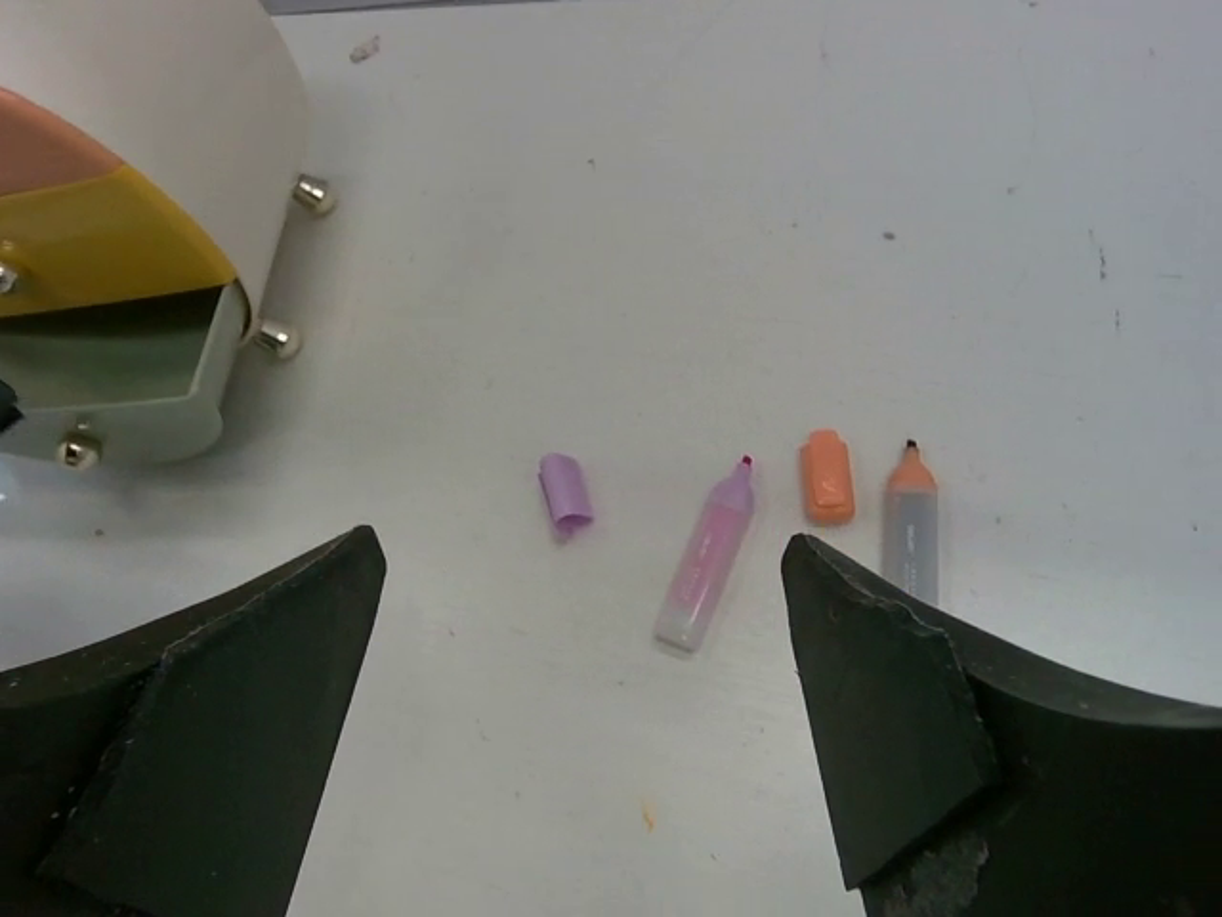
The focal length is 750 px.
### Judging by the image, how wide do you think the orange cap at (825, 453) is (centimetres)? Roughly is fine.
about 2 centimetres

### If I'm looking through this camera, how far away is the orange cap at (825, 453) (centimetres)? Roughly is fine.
about 37 centimetres

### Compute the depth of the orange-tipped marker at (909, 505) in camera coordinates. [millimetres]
about 356 millimetres

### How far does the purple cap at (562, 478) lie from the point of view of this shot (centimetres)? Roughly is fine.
about 40 centimetres

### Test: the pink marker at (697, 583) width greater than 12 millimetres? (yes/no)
yes

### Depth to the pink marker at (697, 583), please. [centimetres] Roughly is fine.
about 37 centimetres

